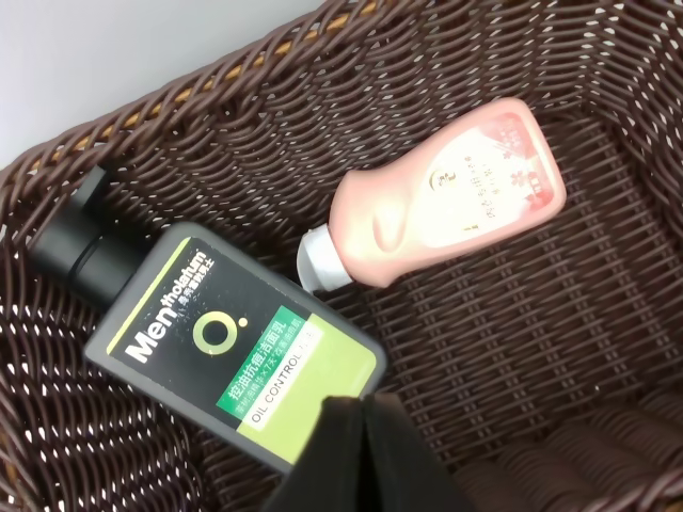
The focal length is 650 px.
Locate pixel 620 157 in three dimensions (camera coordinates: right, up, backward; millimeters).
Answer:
(121, 42, -284)

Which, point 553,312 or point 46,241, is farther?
point 553,312

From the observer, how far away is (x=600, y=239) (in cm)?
28.0

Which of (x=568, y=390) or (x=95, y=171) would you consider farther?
(x=568, y=390)

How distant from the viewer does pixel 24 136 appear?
0.992 feet

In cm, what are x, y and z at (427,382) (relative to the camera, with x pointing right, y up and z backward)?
(3.7, -5.6, -28.1)

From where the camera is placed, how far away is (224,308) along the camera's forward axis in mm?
240

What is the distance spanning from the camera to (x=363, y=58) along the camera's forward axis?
24.3 centimetres

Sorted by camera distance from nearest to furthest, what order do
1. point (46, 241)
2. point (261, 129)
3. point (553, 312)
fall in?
point (46, 241) → point (261, 129) → point (553, 312)

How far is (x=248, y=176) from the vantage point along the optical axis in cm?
27.3

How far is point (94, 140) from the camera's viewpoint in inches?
9.41

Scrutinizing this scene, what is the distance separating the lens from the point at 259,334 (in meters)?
0.243

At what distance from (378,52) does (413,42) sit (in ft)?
0.046

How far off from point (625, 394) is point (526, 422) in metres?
0.041

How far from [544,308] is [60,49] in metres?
0.241

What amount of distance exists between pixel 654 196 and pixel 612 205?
1.7 centimetres

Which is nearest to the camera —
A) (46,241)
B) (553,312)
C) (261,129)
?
(46,241)

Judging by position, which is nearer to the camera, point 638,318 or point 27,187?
point 27,187

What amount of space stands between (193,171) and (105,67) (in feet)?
0.258

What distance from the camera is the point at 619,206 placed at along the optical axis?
28.1 centimetres

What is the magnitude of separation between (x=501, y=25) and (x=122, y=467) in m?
0.225

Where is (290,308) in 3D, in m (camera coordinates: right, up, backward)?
(-0.019, -0.021, -0.246)

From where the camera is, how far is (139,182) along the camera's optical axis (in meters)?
0.256
